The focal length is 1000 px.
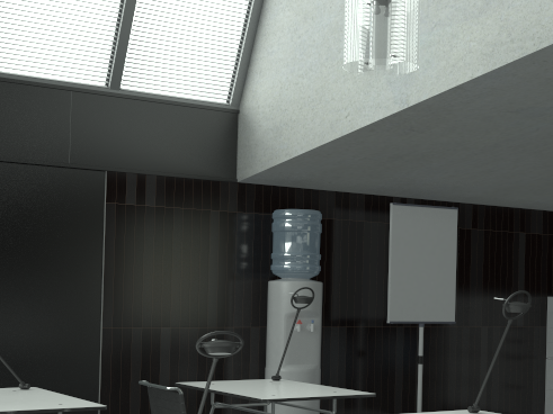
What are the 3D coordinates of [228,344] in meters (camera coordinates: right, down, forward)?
(-0.15, 0.43, 3.07)

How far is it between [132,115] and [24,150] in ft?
2.80

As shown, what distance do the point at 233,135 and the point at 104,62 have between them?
3.77 ft

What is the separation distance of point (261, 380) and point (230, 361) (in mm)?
1852

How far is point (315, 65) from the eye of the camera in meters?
6.88

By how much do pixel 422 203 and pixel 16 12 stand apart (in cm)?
378

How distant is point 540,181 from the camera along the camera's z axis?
8258 mm

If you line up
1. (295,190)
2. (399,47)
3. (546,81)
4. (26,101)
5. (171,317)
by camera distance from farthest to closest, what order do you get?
(295,190) > (171,317) > (26,101) > (546,81) > (399,47)

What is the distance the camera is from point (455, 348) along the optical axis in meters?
8.76

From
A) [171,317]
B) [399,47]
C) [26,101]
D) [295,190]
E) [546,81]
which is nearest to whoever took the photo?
[399,47]

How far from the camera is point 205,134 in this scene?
7.49 m

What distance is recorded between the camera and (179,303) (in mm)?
7264

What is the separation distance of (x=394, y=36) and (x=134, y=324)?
3274mm

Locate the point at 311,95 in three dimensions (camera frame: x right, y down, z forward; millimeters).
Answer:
(238, -760, 6892)

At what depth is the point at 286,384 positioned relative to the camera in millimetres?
5482

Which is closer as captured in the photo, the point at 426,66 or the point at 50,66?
the point at 426,66

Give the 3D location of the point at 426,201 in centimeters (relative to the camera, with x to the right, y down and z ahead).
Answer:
(129, -4, 866)

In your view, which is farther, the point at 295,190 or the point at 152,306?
the point at 295,190

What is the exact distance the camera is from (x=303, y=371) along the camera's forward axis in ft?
23.8

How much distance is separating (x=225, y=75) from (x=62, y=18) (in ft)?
4.38

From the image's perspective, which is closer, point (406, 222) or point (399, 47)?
point (399, 47)

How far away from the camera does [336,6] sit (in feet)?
22.2

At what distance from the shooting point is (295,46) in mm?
7110
